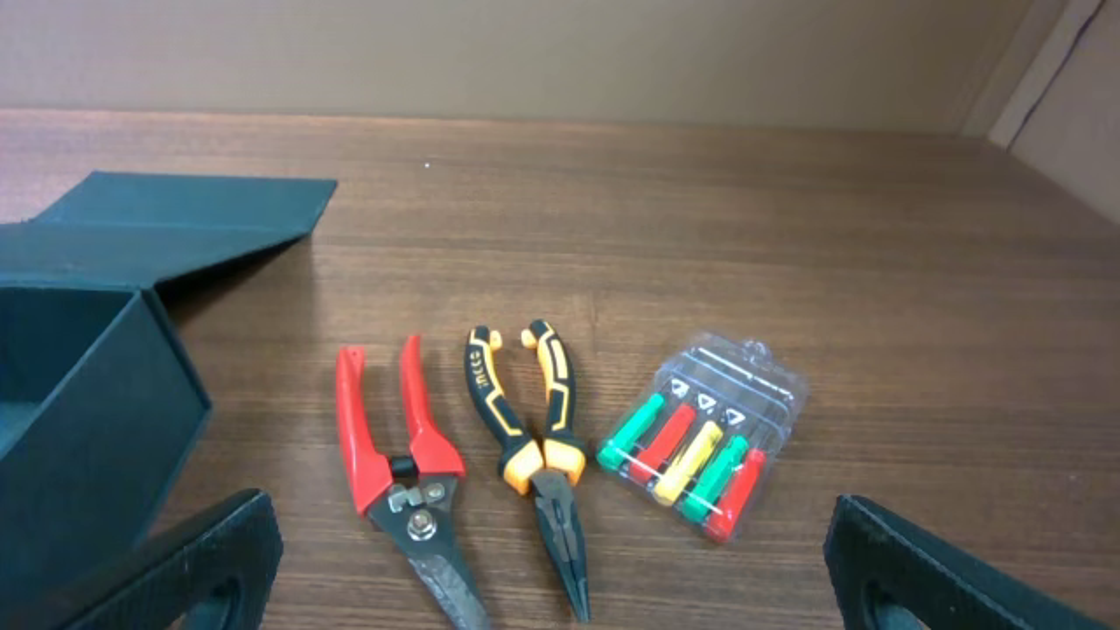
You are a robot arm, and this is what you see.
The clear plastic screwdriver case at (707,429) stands 1.8 cm high.
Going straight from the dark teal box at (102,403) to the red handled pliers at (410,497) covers 12.3 cm.
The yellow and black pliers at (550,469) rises 2.2 cm from the work surface.
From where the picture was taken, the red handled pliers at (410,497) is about 24.5 cm away.
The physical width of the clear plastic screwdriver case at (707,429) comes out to 7.3 cm.
